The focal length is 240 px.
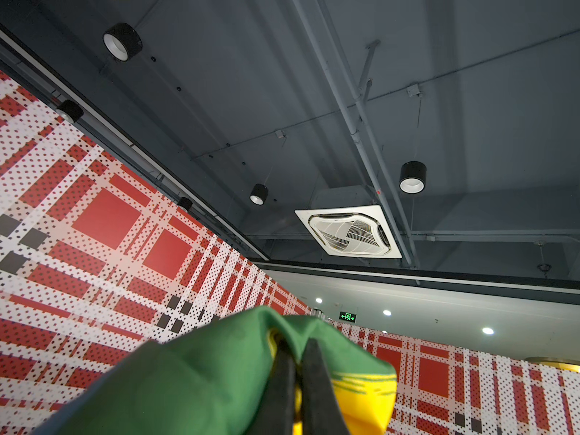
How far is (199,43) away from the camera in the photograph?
2398mm

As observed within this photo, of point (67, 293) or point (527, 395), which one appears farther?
point (527, 395)

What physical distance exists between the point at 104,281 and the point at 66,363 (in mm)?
109

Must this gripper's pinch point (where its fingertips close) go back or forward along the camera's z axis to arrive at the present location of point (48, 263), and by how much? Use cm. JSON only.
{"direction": "forward", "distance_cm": 25.6}

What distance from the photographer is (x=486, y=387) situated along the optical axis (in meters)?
0.56

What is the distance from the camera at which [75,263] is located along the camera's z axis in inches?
14.65

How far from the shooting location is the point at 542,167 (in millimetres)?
2219

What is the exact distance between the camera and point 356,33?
1878 millimetres

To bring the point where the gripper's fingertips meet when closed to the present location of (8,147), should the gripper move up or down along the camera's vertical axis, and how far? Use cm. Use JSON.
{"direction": "up", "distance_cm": 13.4}

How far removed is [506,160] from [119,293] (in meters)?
3.09

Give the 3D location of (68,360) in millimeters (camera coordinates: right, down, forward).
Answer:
(-318, 192, 364)

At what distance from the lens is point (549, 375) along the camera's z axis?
514mm

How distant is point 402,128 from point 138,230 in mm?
2540

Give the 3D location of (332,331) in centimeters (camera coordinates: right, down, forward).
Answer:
(1.7, 4.1, 9.4)

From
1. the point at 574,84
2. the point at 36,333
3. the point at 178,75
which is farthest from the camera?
the point at 178,75

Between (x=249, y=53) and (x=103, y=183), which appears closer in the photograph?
(x=103, y=183)

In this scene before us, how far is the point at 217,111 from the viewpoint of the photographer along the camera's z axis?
3.00 meters

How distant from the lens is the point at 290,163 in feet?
10.76

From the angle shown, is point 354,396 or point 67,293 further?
point 67,293

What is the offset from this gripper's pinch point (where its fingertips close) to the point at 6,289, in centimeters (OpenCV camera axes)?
(-35.9, 3.5, 22.7)

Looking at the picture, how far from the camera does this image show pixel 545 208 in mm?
2301

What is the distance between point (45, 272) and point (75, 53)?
3.83m

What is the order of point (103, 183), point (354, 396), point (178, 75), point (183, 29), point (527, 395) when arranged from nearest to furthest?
point (354, 396)
point (103, 183)
point (527, 395)
point (183, 29)
point (178, 75)

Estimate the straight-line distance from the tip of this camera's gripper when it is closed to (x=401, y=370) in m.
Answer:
0.73

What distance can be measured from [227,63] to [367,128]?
1561mm

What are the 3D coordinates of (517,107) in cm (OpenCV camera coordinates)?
(184.7, -83.2, 190.9)

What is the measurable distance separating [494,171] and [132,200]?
3.11 m
